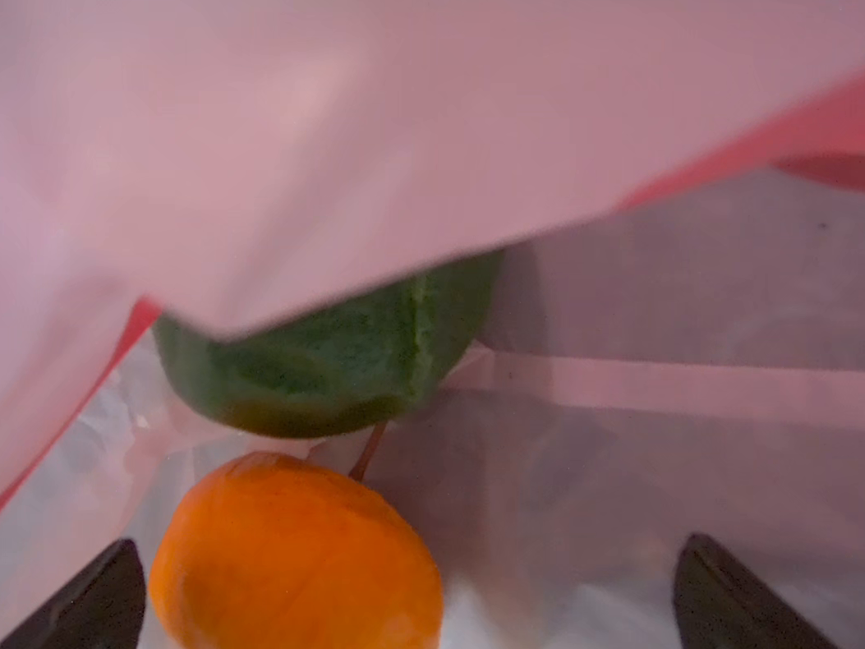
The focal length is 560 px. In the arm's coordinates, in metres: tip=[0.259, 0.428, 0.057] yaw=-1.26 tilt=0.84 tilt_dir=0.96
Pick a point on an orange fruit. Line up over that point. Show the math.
Orange fruit: pixel (296, 614)
Spot straight below the gripper: (493, 514)
Offset right in the image ≈ -0.020 m
Offset up in the image ≈ -0.009 m
Image right, in the arm's axes = (cos(yaw), sin(yaw)) = (cos(-1.26), sin(-1.26)) = (0.306, -0.952)
Image up, in the arm's axes = (-sin(yaw), cos(yaw)) = (0.952, 0.306)
Move = offset right · image right + offset up · image up = -0.020 · (0.306, -0.952) + (-0.009) · (0.952, 0.306) = (-0.015, 0.016) m
Target = tip + move = (0.259, 0.428) + (-0.015, 0.016) = (0.244, 0.444) m
Distance to move = √((-0.015)² + 0.016²) = 0.022 m
Lined up before moving (within 0.02 m)? 0.022 ≥ 0.02, so no
